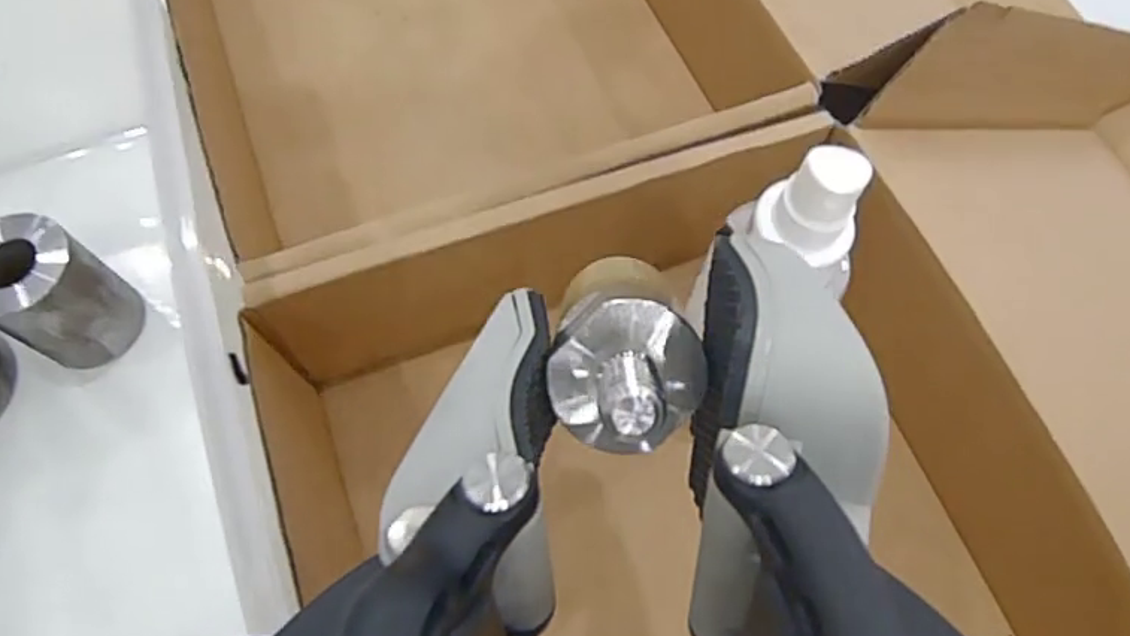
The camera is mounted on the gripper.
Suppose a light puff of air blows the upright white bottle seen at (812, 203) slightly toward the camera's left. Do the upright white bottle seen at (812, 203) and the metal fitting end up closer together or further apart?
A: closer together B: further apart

A

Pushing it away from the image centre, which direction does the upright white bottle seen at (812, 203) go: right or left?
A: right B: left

A

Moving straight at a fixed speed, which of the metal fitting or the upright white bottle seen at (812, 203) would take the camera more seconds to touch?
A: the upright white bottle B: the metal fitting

A

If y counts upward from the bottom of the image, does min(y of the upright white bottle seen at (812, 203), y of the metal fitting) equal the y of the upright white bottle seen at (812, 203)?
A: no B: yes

A

